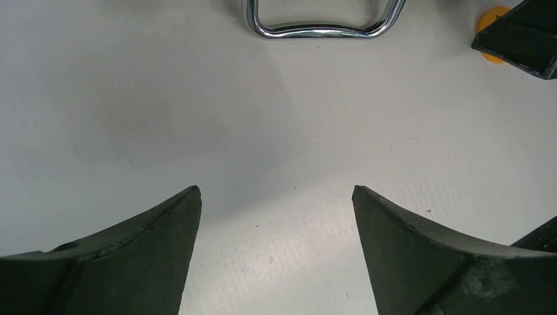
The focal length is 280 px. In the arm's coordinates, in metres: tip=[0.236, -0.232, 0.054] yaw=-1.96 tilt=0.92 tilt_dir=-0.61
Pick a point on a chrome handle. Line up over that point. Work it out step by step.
Chrome handle: pixel (318, 29)
Where the gripper would land: (258, 184)
Gap right in the image ≈ 0.044 m
Gap up in the image ≈ 0.110 m
Image right, in the arm's axes = (cos(yaw), sin(yaw)) = (cos(-1.96), sin(-1.96)) = (-0.379, -0.925)
Image up, in the arm's axes = (-sin(yaw), cos(yaw)) = (0.925, -0.379)
Move = gap right * image right + gap up * image up = 0.044 * (-0.379, -0.925) + 0.110 * (0.925, -0.379) = (0.085, -0.082) m
New position = tip + move = (0.236, -0.232) + (0.085, -0.082) = (0.321, -0.314) m
Distance to move = sqrt(0.085^2 + (-0.082)^2) = 0.118 m
Lined up to begin with (within 0.02 m)? 0.118 >= 0.02, so no
